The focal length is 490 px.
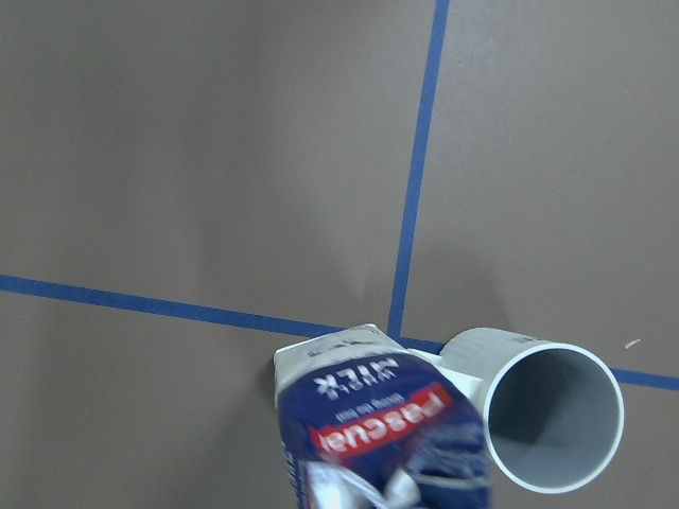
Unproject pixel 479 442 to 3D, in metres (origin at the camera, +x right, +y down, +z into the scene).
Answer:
(0.050, 0.067, 0.179)

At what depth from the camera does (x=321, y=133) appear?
0.35 m

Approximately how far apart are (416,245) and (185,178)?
167 mm

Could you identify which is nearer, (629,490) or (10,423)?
(10,423)

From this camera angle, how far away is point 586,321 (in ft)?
1.23

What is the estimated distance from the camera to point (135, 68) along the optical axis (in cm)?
33.0

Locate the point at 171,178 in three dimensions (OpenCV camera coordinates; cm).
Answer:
(-11.3, -5.3, 33.2)

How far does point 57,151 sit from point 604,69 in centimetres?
40.0

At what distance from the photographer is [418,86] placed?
0.36m

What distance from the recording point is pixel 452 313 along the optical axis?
1.179ft

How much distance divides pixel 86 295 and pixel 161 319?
0.05 meters

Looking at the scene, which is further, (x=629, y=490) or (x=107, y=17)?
(x=629, y=490)

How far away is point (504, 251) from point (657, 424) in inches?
7.25

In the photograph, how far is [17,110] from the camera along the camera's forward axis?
319 millimetres

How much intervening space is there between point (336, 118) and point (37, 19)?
0.21 m

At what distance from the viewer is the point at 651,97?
38.7 cm

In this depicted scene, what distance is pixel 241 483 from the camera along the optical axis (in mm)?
335

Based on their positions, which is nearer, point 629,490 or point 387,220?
point 387,220

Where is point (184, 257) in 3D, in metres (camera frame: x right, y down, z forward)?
(-0.105, 0.000, 0.332)

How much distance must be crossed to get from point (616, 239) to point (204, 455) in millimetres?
342

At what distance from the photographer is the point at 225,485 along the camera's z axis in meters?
0.33
